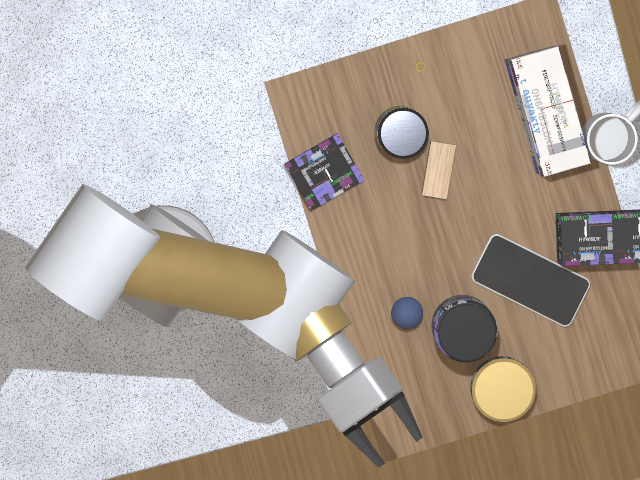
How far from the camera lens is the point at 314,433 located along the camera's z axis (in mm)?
4336

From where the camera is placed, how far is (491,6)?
368.1cm

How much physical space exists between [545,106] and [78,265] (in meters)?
0.732

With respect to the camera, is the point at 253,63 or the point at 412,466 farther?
the point at 412,466

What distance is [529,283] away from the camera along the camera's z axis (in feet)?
12.128

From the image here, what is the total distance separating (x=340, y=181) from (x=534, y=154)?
0.848 ft

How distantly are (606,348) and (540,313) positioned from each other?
0.102m

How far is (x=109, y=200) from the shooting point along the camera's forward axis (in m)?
3.237

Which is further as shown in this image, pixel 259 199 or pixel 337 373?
pixel 259 199

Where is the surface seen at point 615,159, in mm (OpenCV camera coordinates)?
(391, -106, 3661)

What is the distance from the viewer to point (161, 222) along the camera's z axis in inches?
139.03

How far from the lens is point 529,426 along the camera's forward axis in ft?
14.239

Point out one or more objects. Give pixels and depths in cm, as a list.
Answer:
- ball [407,312]: 366.2 cm
- block [438,169]: 366.9 cm

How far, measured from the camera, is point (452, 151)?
12.033ft

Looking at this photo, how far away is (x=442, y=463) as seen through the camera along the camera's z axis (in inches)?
170.95

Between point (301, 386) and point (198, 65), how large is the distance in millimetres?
451

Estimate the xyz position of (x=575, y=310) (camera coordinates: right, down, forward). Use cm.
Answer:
(34.1, 9.4, 370.0)

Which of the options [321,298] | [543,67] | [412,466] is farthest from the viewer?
[412,466]
